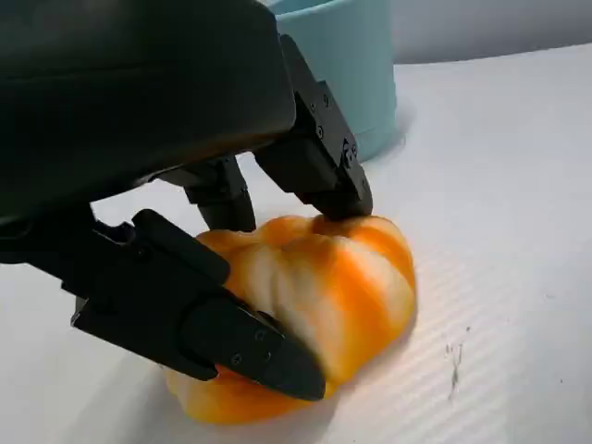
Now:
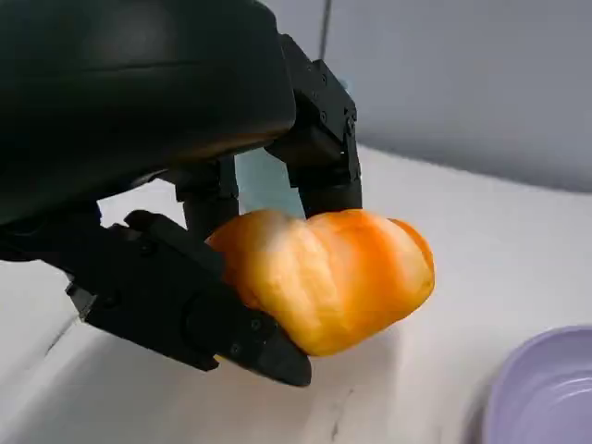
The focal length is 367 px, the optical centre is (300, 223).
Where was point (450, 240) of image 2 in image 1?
[569, 138]
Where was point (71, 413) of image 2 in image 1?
[151, 403]
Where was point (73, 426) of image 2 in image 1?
[154, 416]
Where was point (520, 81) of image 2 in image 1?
out of view
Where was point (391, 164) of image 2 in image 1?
[471, 76]
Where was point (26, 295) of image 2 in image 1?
hidden
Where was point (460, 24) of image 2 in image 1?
out of view
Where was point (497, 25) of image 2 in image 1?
out of view
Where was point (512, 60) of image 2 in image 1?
out of view
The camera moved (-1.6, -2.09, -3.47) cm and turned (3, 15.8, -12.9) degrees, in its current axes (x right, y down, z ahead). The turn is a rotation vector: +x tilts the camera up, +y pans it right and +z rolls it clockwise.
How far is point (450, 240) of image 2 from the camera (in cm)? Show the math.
Match in image 1: (569, 138)
Lens distortion: small
Corrected for the turn = (569, 138) rotated by (-3, -15.8, 12.9) degrees = (444, 211)
Shift in y = 211 - 240 = -29 px
Pixels from centre = 211 - 223 = -12 px
Depth = (focal length * move down - pixels from centre * move ahead) / shift = (367 * (-2.09) - (-12) * (-3.47)) / (-29) = (-767.03 - 41.64) / (-29) = -808.67 / (-29) = 27.9 cm
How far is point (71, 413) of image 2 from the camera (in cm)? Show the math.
Match in image 1: (151, 403)
Lens distortion: small
Corrected for the turn = (151, 403) rotated by (-3, -15.8, 12.9) degrees = (-43, 406)
Shift in x = -43 - 71 = -114 px
Pixels from centre = -43 - 300 = -343 px
Depth = (focal length * move right - pixels from centre * move ahead) / shift = (367 * (-1.6) - (-343) * (-3.47)) / (-114) = (-587.2 - 1190.21) / (-114) = -1777.41 / (-114) = 15.6 cm
